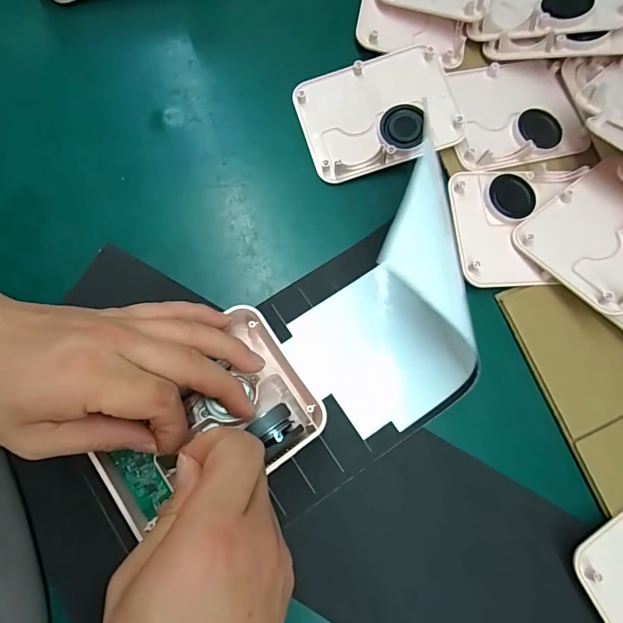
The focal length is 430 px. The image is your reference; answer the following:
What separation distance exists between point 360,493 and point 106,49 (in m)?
0.428

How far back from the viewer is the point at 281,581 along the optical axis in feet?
0.607

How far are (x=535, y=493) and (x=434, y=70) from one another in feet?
1.115

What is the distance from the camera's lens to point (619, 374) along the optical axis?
322 millimetres

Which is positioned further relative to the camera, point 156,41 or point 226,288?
point 156,41

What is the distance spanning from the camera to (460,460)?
30.1 centimetres

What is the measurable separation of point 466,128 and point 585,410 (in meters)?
0.241

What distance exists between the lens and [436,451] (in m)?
0.302

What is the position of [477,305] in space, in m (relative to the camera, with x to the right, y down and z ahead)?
(0.127, -0.005, 0.327)

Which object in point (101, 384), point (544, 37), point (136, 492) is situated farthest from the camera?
point (544, 37)

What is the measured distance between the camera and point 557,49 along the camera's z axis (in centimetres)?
35.4

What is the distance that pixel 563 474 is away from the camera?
0.297m

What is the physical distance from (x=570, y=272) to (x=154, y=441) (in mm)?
308

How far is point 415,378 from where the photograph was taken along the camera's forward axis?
1.037 feet

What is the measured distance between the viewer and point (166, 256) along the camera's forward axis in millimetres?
329

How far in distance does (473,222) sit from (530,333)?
0.097 meters

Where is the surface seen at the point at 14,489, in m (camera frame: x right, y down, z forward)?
(-0.192, 0.115, 0.274)

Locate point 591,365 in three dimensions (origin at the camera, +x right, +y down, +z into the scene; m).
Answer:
(0.212, 0.041, 0.322)

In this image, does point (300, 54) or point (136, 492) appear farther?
point (300, 54)

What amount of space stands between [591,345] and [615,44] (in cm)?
24.6

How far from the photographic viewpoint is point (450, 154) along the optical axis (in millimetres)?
348

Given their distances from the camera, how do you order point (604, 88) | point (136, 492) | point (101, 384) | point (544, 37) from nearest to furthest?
point (101, 384) < point (136, 492) < point (604, 88) < point (544, 37)

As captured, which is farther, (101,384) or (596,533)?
(596,533)
